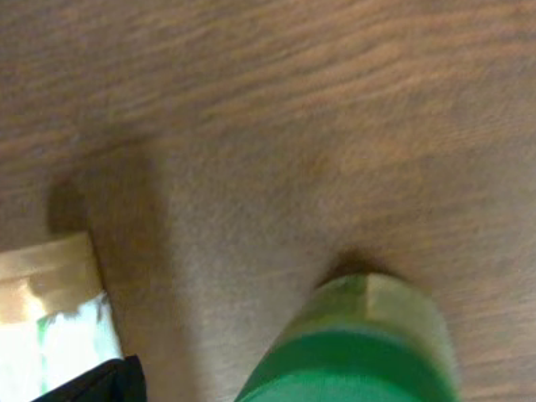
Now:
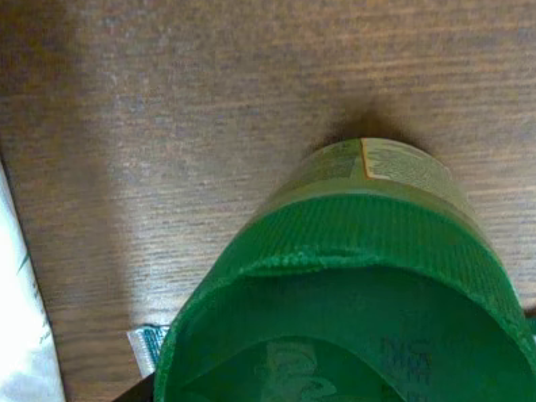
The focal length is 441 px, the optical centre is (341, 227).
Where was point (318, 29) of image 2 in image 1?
[336, 215]
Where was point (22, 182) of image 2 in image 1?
[129, 343]
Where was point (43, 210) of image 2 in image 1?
[144, 364]
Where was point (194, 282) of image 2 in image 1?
out of view
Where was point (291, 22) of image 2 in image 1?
[317, 213]
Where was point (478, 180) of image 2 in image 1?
[472, 307]
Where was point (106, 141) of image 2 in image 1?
[190, 308]
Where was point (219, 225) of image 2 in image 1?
hidden
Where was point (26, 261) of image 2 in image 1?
out of view
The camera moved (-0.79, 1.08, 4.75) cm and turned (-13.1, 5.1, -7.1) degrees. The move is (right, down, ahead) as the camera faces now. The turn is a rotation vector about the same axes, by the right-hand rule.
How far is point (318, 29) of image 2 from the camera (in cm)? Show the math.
Same point in image 1: (336, 215)
Lens distortion: small
Corrected for the turn = (336, 215) rotated by (13.1, -5.1, 7.1) degrees = (304, 108)
Parallax in y = 108 − 29 = 79 px
Pixels from centre = 108 − 227 = -119 px
Depth = (focal length × move down − pixels from centre × move ahead) ÷ parallax = (441 × 1.08 − (-119) × 4.75) ÷ 79 = (476.28 − (-565.25)) ÷ 79 = 1041.53 ÷ 79 = 13.2 cm
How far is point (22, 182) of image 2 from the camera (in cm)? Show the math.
Same point in image 1: (129, 343)
Lens distortion: small
Corrected for the turn = (129, 343) rotated by (13.1, -5.1, 7.1) degrees = (78, 213)
Parallax in x = 78 − 22 = 56 px
Pixels from centre = 78 − 341 = -263 px
Depth = (focal length × move right − pixels from centre × move ahead) ÷ parallax = (441 × (-0.79) − (-263) × 4.75) ÷ 56 = (-348.39 − (-1249.25)) ÷ 56 = 900.86 ÷ 56 = 16.1 cm
